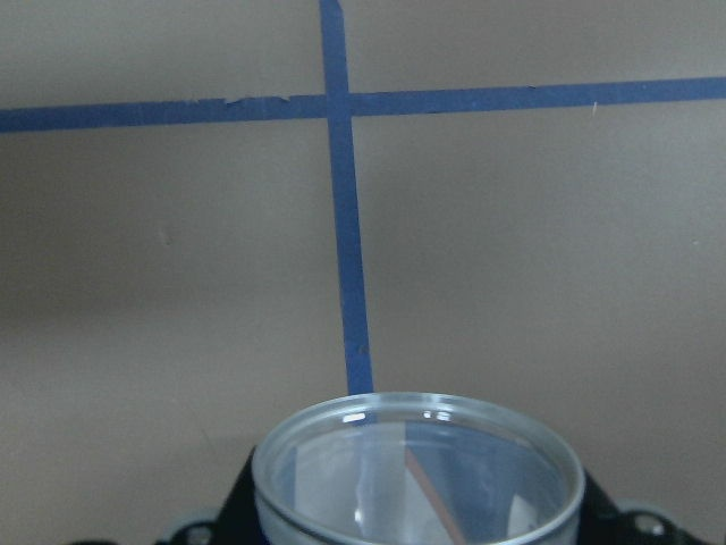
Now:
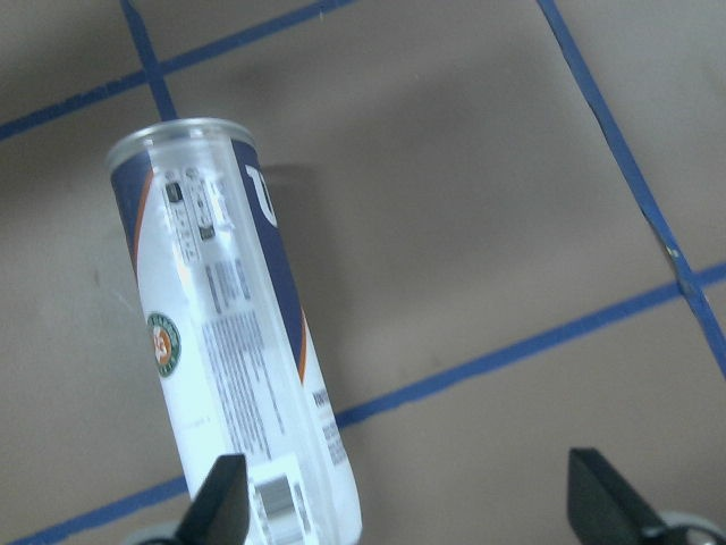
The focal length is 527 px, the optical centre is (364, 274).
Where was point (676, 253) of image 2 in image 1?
out of view
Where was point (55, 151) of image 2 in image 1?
[161, 173]
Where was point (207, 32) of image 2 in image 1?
[431, 73]
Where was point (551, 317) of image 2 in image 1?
out of view
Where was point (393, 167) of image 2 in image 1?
[633, 359]
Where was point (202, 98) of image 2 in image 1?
[398, 168]
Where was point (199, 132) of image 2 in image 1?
moved
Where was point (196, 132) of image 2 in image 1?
moved
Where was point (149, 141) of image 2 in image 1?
moved
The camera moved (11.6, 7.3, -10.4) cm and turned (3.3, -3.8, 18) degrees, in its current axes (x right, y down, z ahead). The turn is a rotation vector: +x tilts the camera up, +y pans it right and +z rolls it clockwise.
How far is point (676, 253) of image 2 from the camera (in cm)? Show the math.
Same point in image 1: out of view, so can't triangulate
Depth ≈ 29.9 cm
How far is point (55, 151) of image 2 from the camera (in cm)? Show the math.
Same point in image 1: (161, 173)
Lens distortion: small
With the camera's turn undone = (161, 173) rotated by (-3.3, 3.8, -18) degrees = (185, 266)
Parallax in x = 185 - 55 = 130 px
Pixels from centre = 185 - 364 = -179 px
Depth = (focal length × move right - pixels from centre × move ahead) / parallax = (527 × 11.6 - (-179) × (-10.4)) / 130 = (6113.2 - 1861.6) / 130 = 4251.6 / 130 = 32.7 cm
